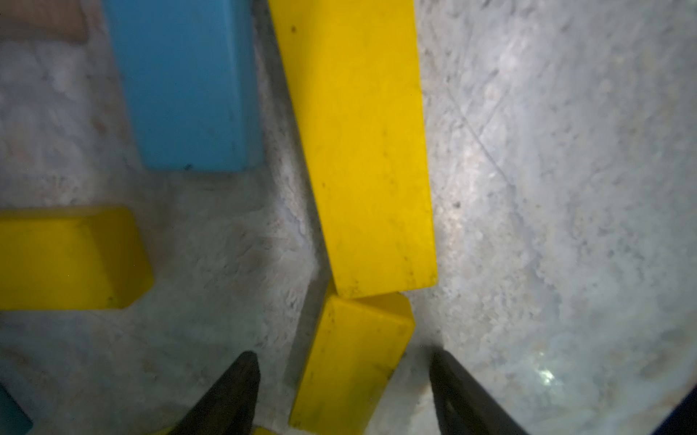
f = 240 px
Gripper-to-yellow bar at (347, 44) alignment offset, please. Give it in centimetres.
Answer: Translate 0.0 centimetres right and 9.6 centimetres up.
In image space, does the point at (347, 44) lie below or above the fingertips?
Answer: The point at (347, 44) appears above the fingertips in the picture.
